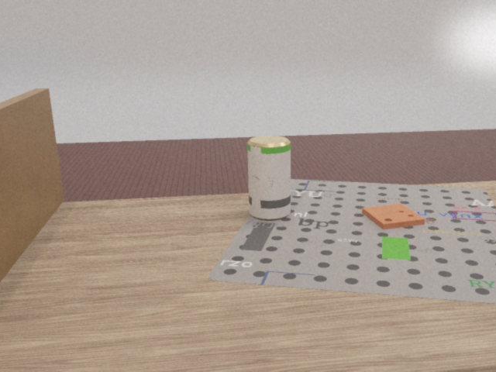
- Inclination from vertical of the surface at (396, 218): 89°
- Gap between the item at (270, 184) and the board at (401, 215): 12 centimetres
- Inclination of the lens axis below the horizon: 17°
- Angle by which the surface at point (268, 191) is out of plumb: 0°
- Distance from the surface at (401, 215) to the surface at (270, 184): 21 centimetres
